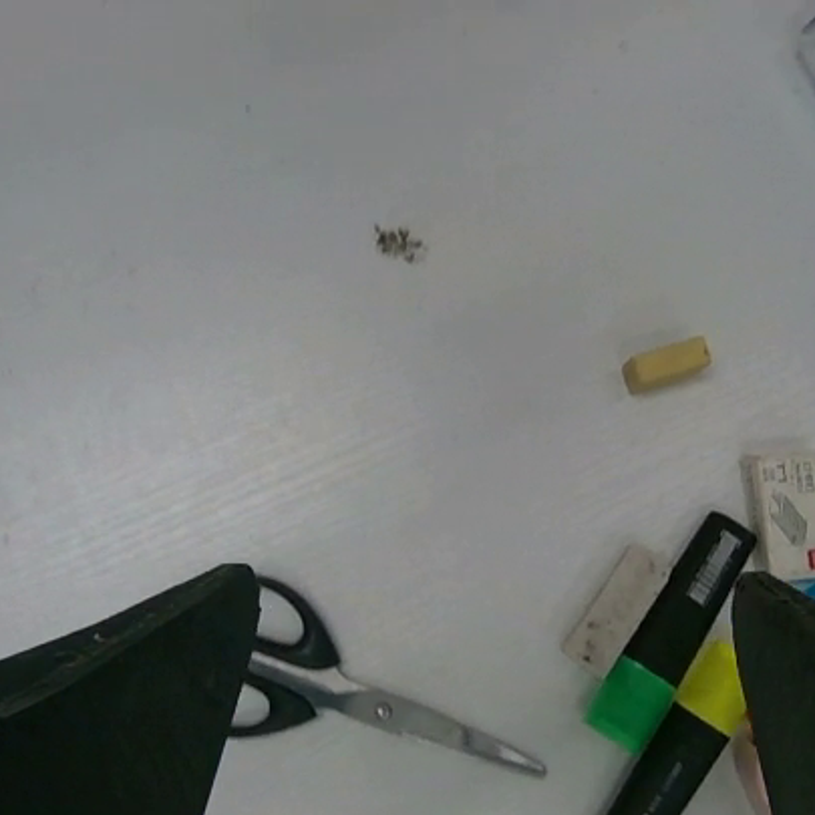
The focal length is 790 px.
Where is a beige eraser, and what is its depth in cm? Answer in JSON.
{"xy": [650, 371], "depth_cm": 32.3}
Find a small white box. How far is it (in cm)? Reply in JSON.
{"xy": [783, 481], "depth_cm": 33.0}
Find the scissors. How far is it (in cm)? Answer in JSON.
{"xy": [300, 679], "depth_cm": 31.3}
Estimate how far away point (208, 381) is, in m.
0.32
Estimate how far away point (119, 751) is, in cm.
10.1
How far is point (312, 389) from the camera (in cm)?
32.8
